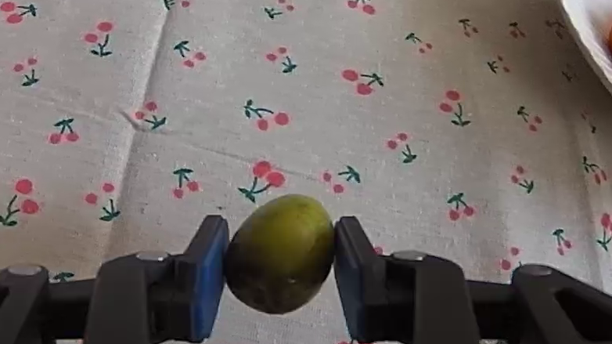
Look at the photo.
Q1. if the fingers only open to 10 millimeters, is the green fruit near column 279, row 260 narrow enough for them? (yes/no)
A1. no

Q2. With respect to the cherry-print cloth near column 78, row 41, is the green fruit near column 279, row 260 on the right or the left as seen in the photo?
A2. right

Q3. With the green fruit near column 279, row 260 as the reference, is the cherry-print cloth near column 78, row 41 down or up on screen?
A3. up

